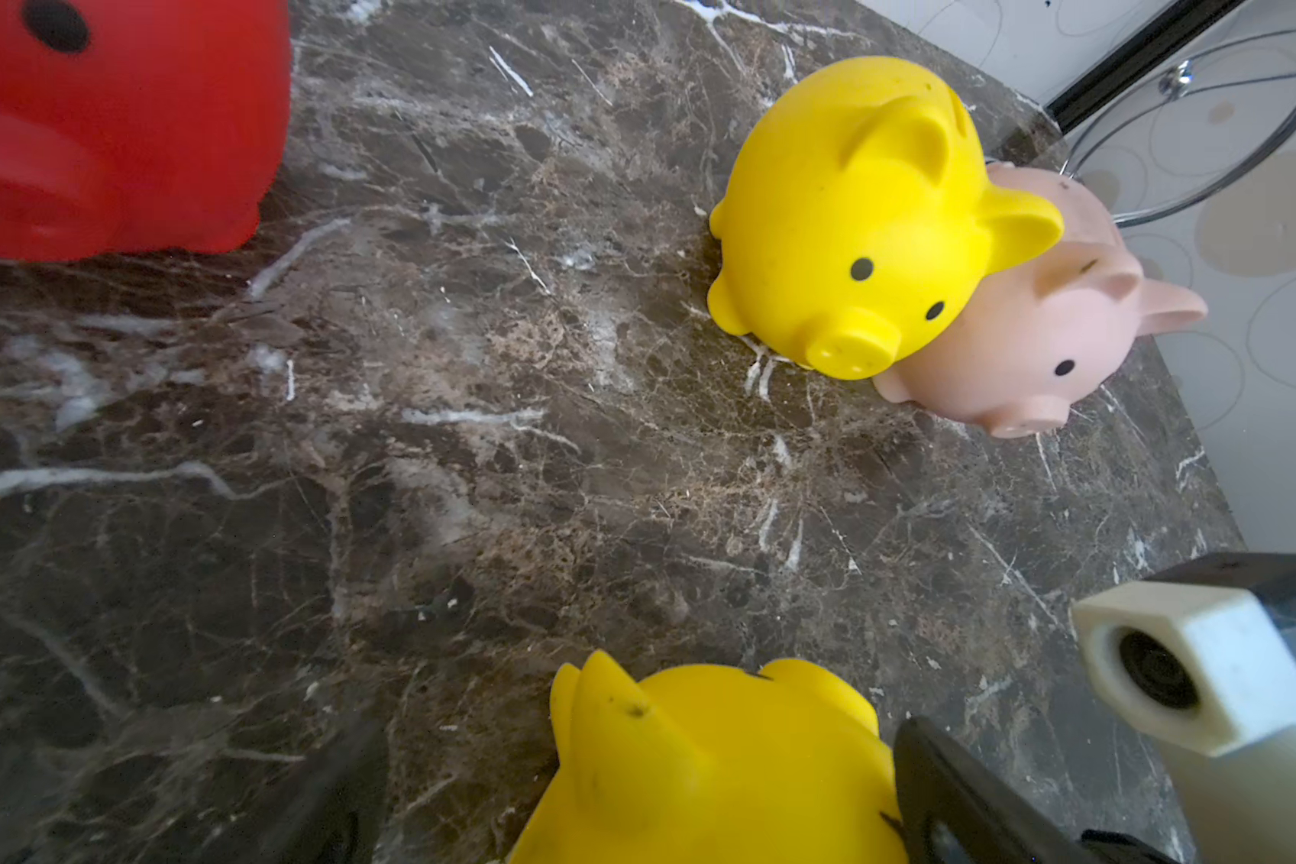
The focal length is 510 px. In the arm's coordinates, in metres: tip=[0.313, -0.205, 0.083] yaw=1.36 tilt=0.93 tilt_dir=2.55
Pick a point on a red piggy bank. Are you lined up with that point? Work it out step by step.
Red piggy bank: pixel (100, 116)
Going straight down, the gripper lands at: (528, 719)
Error right in the image ≈ -0.106 m
Error up in the image ≈ 0.101 m
Image right, in the arm's axes = (cos(yaw), sin(yaw)) = (cos(1.36), sin(1.36)) = (0.209, 0.978)
Image up, in the arm's axes = (-sin(yaw), cos(yaw)) = (-0.978, 0.209)
Move = error right × image right + error up × image up = -0.106 × (0.209, 0.978) + 0.101 × (-0.978, 0.209) = (-0.121, -0.083) m
Target = tip + move = (0.313, -0.205) + (-0.121, -0.083) = (0.192, -0.288) m
Length of the move = √((-0.121)² + (-0.083)²) = 0.147 m
Lined up (within 0.02 m)? 0.147 ≥ 0.02, so no
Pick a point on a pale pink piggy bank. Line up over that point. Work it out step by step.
Pale pink piggy bank: pixel (1051, 319)
Going straight down, the gripper lands at: (528, 719)
Error right in the image ≈ 0.186 m
Error up in the image ≈ 0.138 m
Image right, in the arm's axes = (cos(yaw), sin(yaw)) = (cos(1.36), sin(1.36)) = (0.209, 0.978)
Image up, in the arm's axes = (-sin(yaw), cos(yaw)) = (-0.978, 0.209)
Move = error right × image right + error up × image up = 0.186 × (0.209, 0.978) + 0.138 × (-0.978, 0.209) = (-0.096, 0.211) m
Target = tip + move = (0.313, -0.205) + (-0.096, 0.211) = (0.217, 0.006) m
Length of the move = √((-0.096)² + 0.211²) = 0.232 m
Already lined up (within 0.02 m)? 0.232 ≥ 0.02, so no
